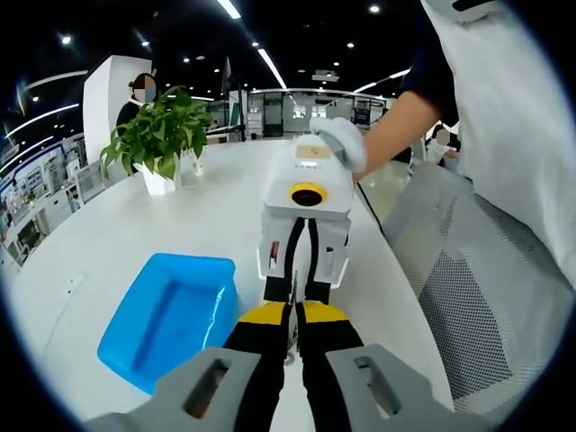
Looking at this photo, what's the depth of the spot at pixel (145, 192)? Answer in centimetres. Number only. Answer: 55.0
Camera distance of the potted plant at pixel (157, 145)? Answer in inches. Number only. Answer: 16.0
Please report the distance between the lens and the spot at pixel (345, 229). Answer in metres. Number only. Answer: 0.172
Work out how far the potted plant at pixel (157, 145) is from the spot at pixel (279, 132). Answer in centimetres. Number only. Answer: 534.7
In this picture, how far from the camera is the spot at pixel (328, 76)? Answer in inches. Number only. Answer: 168.5
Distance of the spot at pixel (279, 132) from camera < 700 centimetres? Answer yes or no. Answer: yes
